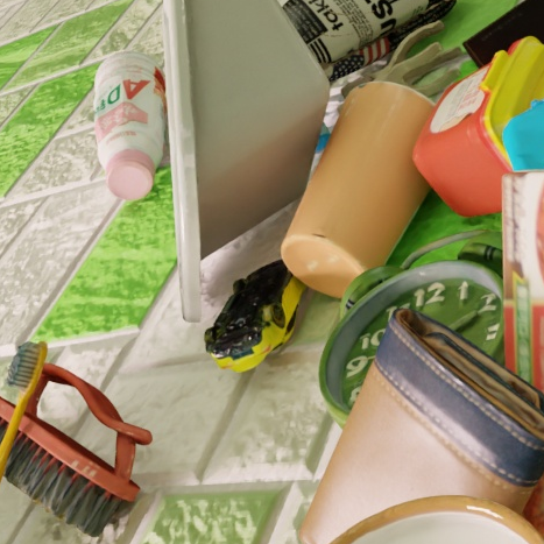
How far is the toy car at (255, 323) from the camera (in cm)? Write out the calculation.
Endpoints: (213, 359), (298, 279)
True span ≈ 7.1 cm
Span in pixels = √((298 − 213)² + (359 − 279)²) = 117 px
Focal length ≈ 1070 px
Distance = focal length × true span ÷ span in pixels = 1070 × 7.1 ÷ 117 = 64.9 cm
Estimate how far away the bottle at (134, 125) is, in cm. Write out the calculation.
Endpoints: (127, 50), (133, 200)
True span ≈ 13.5 cm
Span in pixels = √((133 − 127)² + (200 − 50)²) = 150 px
Distance = focal length × true span ÷ span in pixels = 1070 × 13.5 ÷ 150 = 96.3 cm
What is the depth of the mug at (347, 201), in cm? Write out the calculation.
Endpoints: (412, 88), (321, 293)
True span ≈ 13.9 cm
Span in pixels = √((412 − 321)² + (293 − 88)²) = 224 px
Distance = focal length × true span ÷ span in pixels = 1070 × 13.9 ÷ 224 = 66.4 cm
